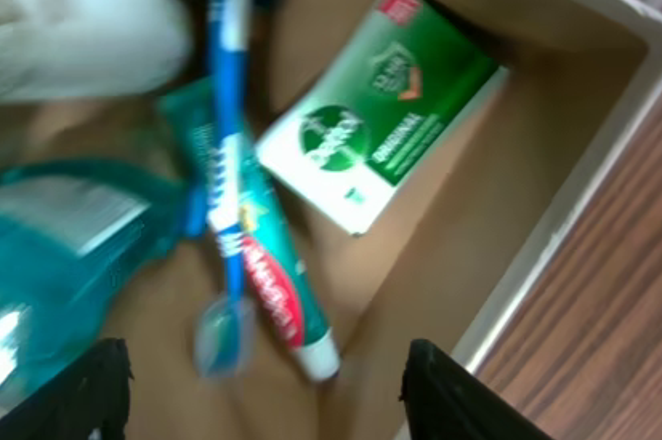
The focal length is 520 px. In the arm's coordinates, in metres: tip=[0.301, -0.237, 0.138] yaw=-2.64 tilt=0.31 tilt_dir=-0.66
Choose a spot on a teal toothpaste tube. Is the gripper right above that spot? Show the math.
Teal toothpaste tube: at (274, 266)
Where the gripper would land: (307, 199)
Error right in the picture ≈ -0.012 m
Error up in the picture ≈ -0.023 m
Picture right, in the arm's axes = (cos(yaw), sin(yaw)) = (cos(-2.64), sin(-2.64)) = (-0.877, -0.481)
Picture up, in the arm's axes = (-sin(yaw), cos(yaw)) = (0.481, -0.877)
Move = error right × picture right + error up × picture up = -0.012 × (-0.877, -0.481) + (-0.023) × (0.481, -0.877) = (-0.001, 0.026) m
Goal = tip + move = (0.301, -0.237) + (-0.001, 0.026) = (0.300, -0.211) m
Distance to move = √((-0.001)² + 0.026²) = 0.026 m
Lined up (within 0.02 m)? 0.026 ≥ 0.02, so no
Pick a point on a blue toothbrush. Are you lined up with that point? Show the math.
Blue toothbrush: at (225, 325)
Where the gripper would land: (307, 199)
Error right in the picture ≈ -0.034 m
Error up in the picture ≈ -0.054 m
Picture right, in the arm's axes = (cos(yaw), sin(yaw)) = (cos(-2.64), sin(-2.64)) = (-0.877, -0.481)
Picture up, in the arm's axes = (-sin(yaw), cos(yaw)) = (0.481, -0.877)
Move = error right × picture right + error up × picture up = -0.034 × (-0.877, -0.481) + (-0.054) × (0.481, -0.877) = (0.004, 0.064) m
Goal = tip + move = (0.301, -0.237) + (0.004, 0.064) = (0.305, -0.173) m
Distance to move = √(0.004² + 0.064²) = 0.064 m
Lined up (within 0.02 m)? 0.064 ≥ 0.02, so no
